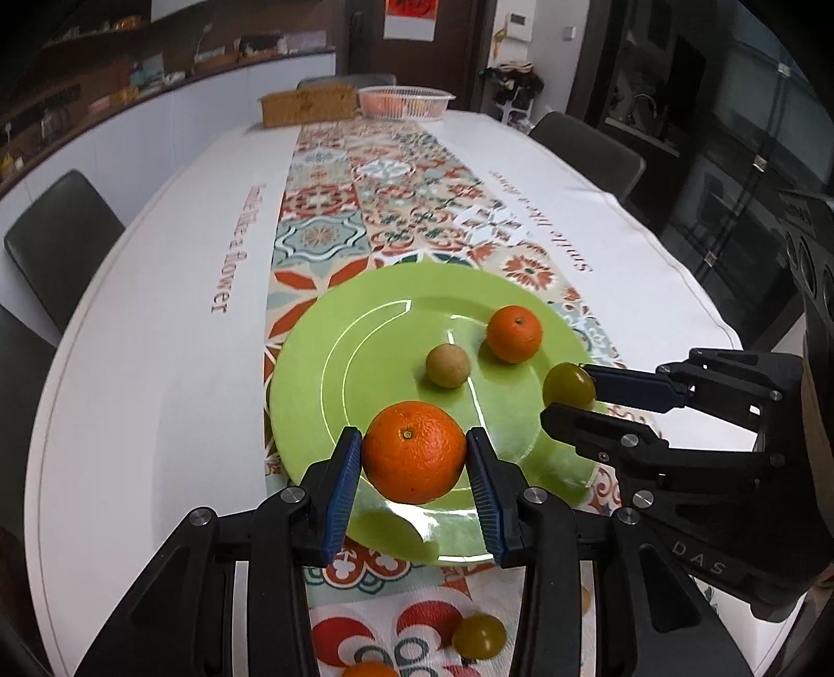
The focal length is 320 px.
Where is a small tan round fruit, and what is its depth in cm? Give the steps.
Position in the image: (447, 366)
Endpoints: (445, 388), (450, 343)
Size in pixels = √((450 − 445)² + (388 − 343)²) = 45 px
Actual size ≈ 2.8 cm
Distance = focal length × actual size ÷ size in pixels = 320 × 2.8 ÷ 45 = 19.9 cm
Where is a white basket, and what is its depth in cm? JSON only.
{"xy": [404, 102], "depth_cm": 65.1}
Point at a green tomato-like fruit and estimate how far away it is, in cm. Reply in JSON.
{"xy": [569, 389], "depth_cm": 13.3}
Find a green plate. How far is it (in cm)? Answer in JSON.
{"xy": [334, 375], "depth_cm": 20.3}
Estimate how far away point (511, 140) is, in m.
0.66
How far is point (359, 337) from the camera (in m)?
0.23
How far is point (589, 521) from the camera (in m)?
0.07
